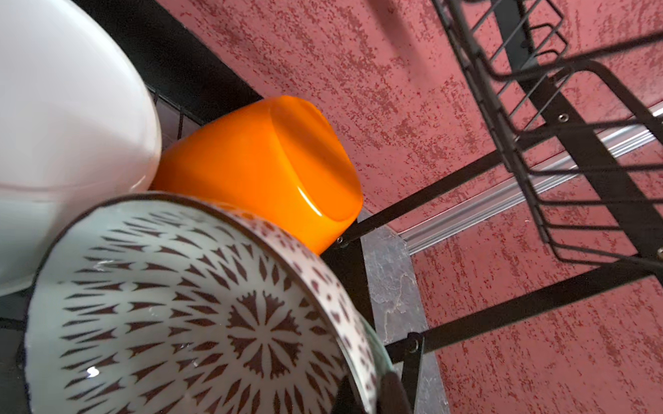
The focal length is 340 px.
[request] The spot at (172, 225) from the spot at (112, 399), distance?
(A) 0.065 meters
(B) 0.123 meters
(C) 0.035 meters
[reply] A
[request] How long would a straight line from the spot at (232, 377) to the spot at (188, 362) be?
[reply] 0.018 meters.
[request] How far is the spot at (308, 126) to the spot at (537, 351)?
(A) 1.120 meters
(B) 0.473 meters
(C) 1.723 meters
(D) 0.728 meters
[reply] B
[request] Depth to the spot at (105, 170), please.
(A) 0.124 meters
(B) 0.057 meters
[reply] A
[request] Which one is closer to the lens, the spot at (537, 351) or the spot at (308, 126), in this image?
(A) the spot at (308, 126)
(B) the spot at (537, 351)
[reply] A
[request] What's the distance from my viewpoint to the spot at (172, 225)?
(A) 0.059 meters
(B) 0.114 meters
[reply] B
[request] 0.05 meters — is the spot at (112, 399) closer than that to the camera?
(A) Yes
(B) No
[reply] B
